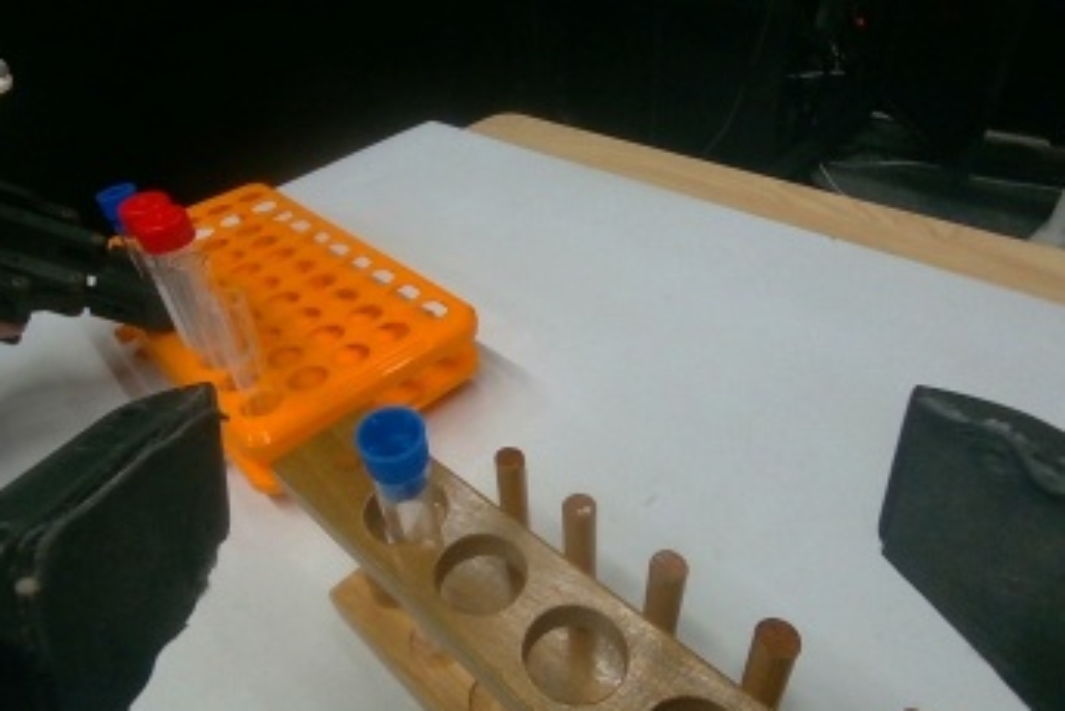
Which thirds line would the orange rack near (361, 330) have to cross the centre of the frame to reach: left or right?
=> right
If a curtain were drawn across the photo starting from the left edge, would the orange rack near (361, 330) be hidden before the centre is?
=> yes
